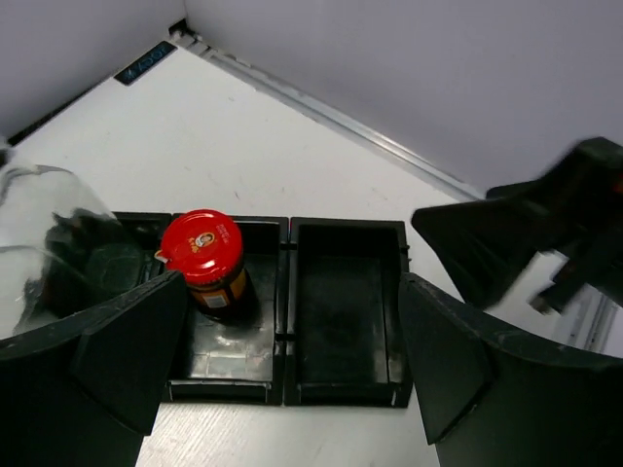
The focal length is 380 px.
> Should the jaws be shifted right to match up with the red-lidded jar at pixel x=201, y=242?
nope
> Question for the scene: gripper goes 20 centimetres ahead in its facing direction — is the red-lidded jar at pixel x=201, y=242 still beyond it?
nope
